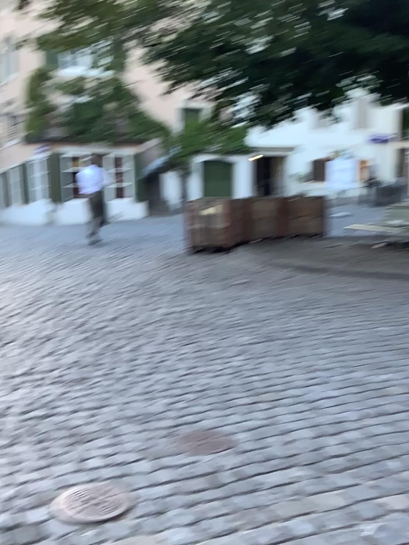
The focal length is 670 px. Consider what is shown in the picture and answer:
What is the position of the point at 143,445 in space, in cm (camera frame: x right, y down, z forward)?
(-30, 86, 330)

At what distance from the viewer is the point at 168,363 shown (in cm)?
478

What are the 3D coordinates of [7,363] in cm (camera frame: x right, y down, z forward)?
(-142, 66, 483)

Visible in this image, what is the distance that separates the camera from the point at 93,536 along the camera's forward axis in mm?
2414

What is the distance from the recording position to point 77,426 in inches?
141

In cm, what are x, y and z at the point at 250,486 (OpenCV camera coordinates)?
(20, 91, 281)

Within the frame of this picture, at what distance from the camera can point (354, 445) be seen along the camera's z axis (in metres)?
3.22

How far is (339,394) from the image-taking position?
3983 millimetres

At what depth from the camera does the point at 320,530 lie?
2427mm

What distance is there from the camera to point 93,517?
2.54 meters

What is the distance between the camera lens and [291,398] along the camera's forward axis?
13.0ft

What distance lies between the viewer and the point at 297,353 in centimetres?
490
